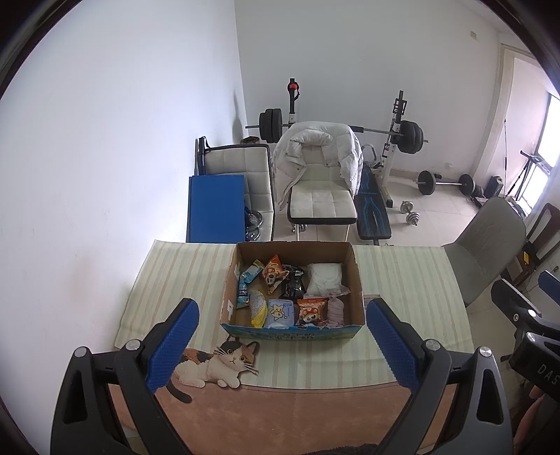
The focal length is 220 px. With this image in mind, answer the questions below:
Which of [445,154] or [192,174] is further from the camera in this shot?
[445,154]

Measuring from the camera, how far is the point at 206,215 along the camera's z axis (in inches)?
45.97

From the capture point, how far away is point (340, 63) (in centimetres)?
153.1

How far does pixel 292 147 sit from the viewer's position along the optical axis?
55.04 inches

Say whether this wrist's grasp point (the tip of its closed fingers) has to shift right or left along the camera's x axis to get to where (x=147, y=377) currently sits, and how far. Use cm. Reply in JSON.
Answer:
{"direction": "left", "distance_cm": 5.5}

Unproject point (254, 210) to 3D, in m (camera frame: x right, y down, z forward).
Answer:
(-0.184, -0.175, 1.376)

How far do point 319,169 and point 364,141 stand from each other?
40.71 inches

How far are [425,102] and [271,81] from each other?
5.642 ft

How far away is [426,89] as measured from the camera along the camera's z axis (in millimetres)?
1485

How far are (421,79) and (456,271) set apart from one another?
198.3cm

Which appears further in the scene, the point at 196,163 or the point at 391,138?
the point at 391,138

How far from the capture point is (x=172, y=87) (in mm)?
764

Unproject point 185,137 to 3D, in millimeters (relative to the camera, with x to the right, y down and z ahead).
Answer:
(-547, -561, 1006)

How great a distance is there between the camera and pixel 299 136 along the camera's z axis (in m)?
1.351

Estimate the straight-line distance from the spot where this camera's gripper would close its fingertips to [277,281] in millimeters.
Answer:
529

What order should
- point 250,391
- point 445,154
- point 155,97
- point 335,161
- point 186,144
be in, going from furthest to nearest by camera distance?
1. point 445,154
2. point 335,161
3. point 186,144
4. point 155,97
5. point 250,391

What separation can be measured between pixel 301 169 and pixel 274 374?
54.34 inches

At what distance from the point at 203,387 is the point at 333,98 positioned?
7.949 ft

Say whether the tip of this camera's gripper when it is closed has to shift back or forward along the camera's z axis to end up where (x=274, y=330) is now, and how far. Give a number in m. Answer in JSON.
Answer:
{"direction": "forward", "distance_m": 0.313}

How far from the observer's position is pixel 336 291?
60.0 cm

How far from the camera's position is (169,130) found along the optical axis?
2.773 ft

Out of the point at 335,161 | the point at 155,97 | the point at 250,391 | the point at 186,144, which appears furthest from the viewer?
the point at 335,161

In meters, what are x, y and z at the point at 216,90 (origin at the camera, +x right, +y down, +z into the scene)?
(-0.510, -1.115, 1.279)

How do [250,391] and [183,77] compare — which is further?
[183,77]

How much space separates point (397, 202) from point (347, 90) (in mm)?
1312

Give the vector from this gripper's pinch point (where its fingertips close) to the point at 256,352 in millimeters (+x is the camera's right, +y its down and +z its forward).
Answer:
(-64, 242, 330)

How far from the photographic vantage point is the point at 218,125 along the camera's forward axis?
1444 mm
